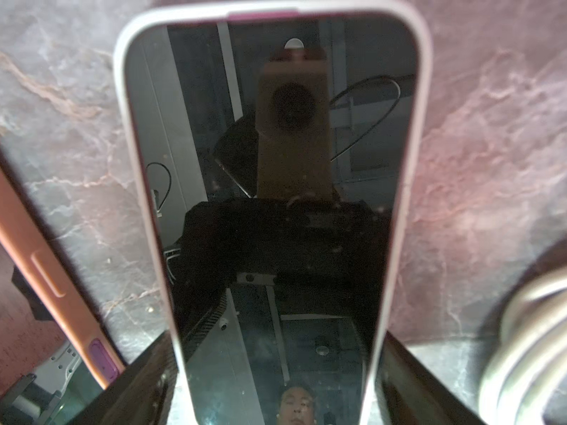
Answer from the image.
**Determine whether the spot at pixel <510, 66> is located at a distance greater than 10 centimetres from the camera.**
nope

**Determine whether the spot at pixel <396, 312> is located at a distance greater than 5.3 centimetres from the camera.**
yep

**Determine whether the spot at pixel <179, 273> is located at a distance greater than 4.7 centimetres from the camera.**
yep

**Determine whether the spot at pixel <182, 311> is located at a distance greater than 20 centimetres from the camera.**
nope

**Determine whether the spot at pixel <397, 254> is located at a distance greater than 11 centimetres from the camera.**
nope

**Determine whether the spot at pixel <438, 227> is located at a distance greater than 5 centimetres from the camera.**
yep

